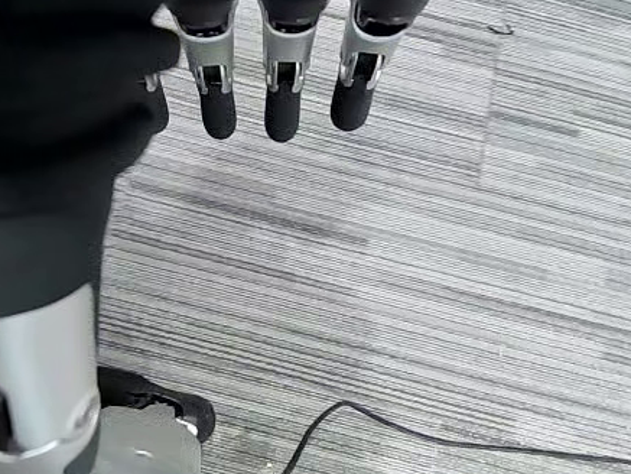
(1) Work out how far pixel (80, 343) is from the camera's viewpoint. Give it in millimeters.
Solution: 78 millimeters
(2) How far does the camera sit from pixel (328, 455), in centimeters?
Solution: 53.1 centimeters
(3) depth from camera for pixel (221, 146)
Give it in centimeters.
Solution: 58.9 centimeters
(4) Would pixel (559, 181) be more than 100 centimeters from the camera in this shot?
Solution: nope
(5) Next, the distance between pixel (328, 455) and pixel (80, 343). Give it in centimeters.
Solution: 51.2 centimeters
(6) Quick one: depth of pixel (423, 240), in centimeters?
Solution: 61.5 centimeters
